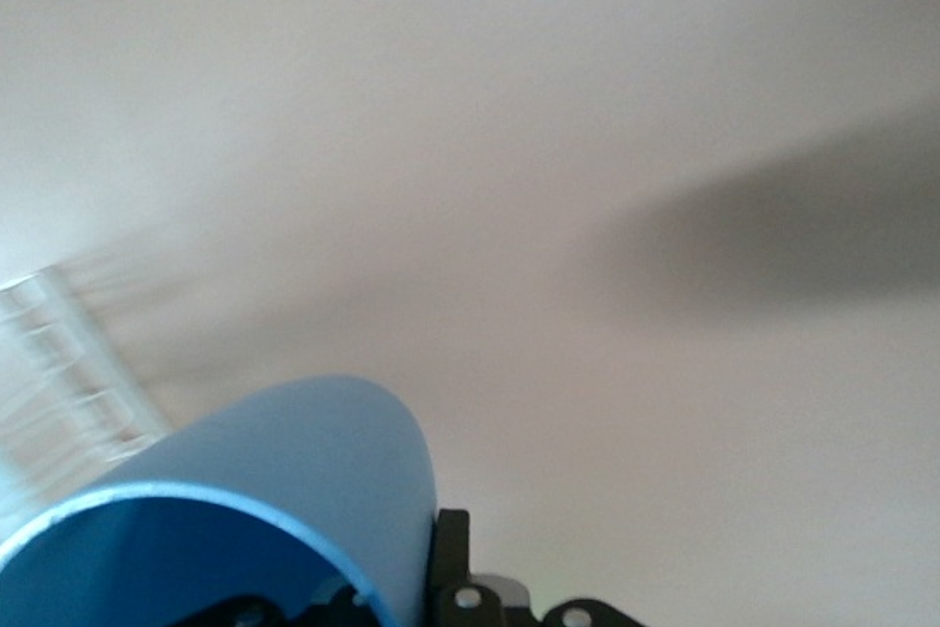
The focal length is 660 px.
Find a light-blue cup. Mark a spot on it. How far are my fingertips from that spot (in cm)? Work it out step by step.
Where the fingertips would meet: at (435, 549), depth ≈ 16.4 cm
Light-blue cup: at (298, 489), depth ≈ 10.6 cm
Forward = object depth − fingertip depth = 10.6 − 16.4 = -5.8 cm
Right of the fingertips ≈ -1.8 cm
Down from the fingertips ≈ -3.1 cm
Distance = √(forward² + right² + down²) = √((-5.8)² + (-1.8)² + (-3.1)²) = 6.8 cm
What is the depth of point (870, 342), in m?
0.33
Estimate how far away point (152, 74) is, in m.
0.45
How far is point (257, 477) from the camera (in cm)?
10.5
